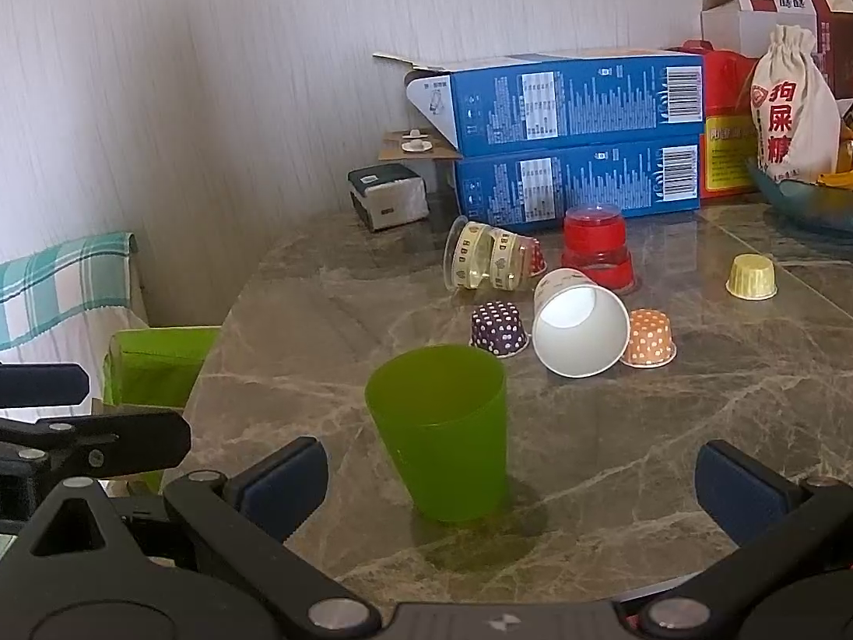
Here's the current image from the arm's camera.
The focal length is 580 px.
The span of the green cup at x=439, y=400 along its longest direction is 100 millimetres.
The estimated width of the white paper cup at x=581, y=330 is 70 millimetres.
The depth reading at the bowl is 570 millimetres.
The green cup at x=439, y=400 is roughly 65 millimetres across.
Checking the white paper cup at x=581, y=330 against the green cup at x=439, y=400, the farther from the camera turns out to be the white paper cup.
